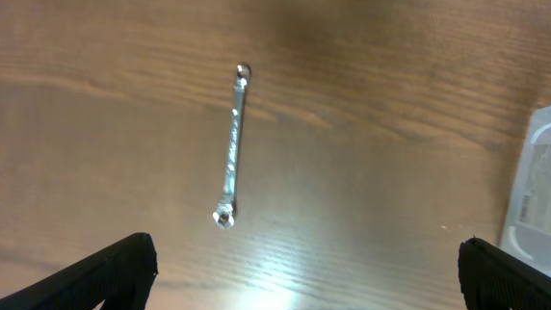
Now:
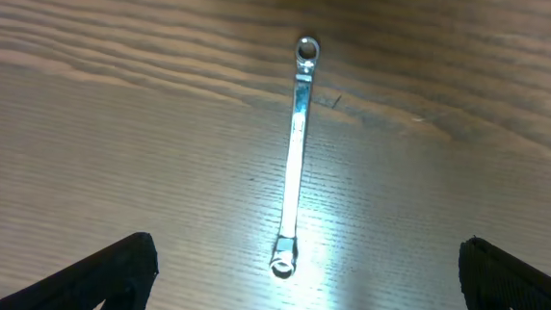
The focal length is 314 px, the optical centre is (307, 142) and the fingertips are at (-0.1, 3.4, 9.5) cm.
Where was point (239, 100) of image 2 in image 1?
[201, 106]
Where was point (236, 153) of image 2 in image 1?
[196, 142]
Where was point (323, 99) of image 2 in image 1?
[253, 104]
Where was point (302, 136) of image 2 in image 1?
[238, 130]
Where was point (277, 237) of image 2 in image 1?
[221, 194]
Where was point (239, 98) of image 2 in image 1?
[201, 105]
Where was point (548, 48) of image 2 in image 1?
[384, 72]
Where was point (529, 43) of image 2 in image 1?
[372, 70]
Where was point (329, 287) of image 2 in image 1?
[259, 235]
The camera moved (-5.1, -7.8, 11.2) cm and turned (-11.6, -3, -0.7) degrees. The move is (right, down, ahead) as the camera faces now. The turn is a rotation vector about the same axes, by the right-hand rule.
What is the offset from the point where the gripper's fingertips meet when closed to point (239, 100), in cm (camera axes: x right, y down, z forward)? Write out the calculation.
Same point in image 1: (201, 106)
Lens distortion: small
Without the rotation = (201, 106) rotated by (11.6, 3, 0.7) degrees = (216, 39)
Disparity in y = 39 - 100 = -61 px
Pixels from centre = 39 - 142 = -103 px
Depth = (focal length * move down - pixels from centre * move ahead) / disparity = (314 * (-7.8) - (-103) * 11.2) / (-61) = (-2449.2 - (-1153.6)) / (-61) = -1295.6 / (-61) = 21.2 cm
Right of the camera = (x - centre x) * depth / focal length = (239 - 307) * 21.2 / 314 = -4.6 cm
Down from the camera = (y - centre y) * depth / focal length = (100 - 142) * 21.2 / 314 = -2.8 cm
Offset = (right, down, depth) - fingertips = (-4.6, -2.8, 21.2) - (-0.1, 3.4, 9.5) = (-4.5, -6.2, 11.7) cm
Between the fingers? no
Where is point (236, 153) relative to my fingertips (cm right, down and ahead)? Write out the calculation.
Same point in image 1: (196, 142)
Lens distortion: small
Without the rotation = (196, 142) rotated by (11.6, 3, 0.7) degrees = (213, 77)
Disparity in y = 77 - 153 = -76 px
Pixels from centre = 77 - 142 = -65 px
Depth = (focal length * move down - pixels from centre * move ahead) / disparity = (314 * (-7.8) - (-65) * 11.2) / (-76) = (-2449.2 - (-728)) / (-76) = -1721.2 / (-76) = 22.6 cm
Right of the camera = (x - centre x) * depth / focal length = (236 - 307) * 22.6 / 314 = -5.1 cm
Down from the camera = (y - centre y) * depth / focal length = (153 - 142) * 22.6 / 314 = 0.8 cm
Offset = (right, down, depth) - fingertips = (-5.1, 0.8, 22.6) - (-0.1, 3.4, 9.5) = (-5.0, -2.6, 13.1) cm
Between the fingers? no
